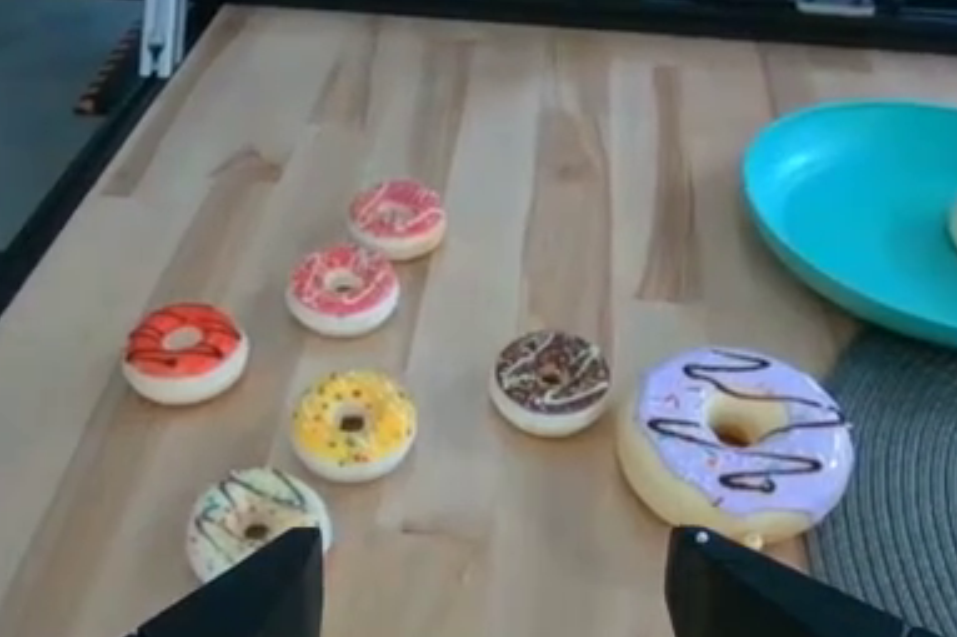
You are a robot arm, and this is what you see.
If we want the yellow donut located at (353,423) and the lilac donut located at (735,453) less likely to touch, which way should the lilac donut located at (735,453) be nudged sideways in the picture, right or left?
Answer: right
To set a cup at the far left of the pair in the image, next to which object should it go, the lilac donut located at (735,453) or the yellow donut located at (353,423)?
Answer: the yellow donut
